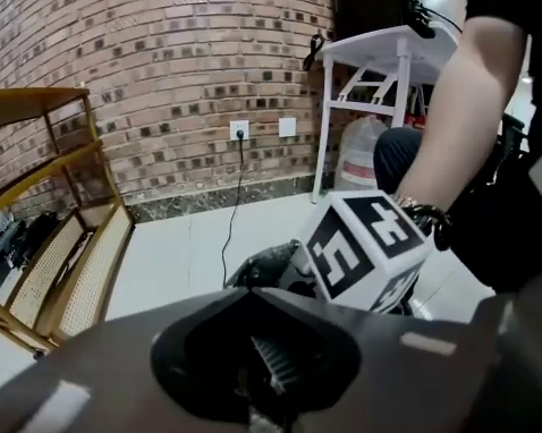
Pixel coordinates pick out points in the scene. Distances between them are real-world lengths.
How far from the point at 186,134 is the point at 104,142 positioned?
1.238 ft

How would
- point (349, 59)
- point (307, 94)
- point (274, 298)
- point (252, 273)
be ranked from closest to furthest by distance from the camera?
1. point (274, 298)
2. point (252, 273)
3. point (349, 59)
4. point (307, 94)

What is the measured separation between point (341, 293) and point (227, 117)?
0.771 meters

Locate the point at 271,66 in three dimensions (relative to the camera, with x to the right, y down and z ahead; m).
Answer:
(0.024, -0.655, 0.602)

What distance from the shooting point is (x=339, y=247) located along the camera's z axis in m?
0.116

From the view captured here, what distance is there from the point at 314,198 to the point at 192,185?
654 mm

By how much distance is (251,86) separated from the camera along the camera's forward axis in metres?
0.624

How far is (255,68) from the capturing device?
58.6cm

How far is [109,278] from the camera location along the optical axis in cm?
42.8

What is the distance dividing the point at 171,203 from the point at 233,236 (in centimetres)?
36.6

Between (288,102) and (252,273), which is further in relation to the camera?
(288,102)

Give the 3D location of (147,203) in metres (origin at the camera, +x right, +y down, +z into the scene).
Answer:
(-0.603, -0.059, 0.714)

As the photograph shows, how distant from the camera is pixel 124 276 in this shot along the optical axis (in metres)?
0.493

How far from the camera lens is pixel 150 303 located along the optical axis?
43.7cm

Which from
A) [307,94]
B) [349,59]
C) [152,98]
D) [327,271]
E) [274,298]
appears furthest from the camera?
[307,94]

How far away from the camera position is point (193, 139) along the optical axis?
660 mm

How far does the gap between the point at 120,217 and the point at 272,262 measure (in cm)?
72.6

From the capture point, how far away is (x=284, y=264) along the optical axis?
0.876 feet

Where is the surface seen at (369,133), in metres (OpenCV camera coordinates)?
(0.452, -0.366, 0.689)

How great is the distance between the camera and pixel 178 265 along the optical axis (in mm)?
573

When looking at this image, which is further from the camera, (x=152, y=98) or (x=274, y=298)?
(x=152, y=98)

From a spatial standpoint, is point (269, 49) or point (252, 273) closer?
point (252, 273)

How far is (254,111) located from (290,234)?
572 mm
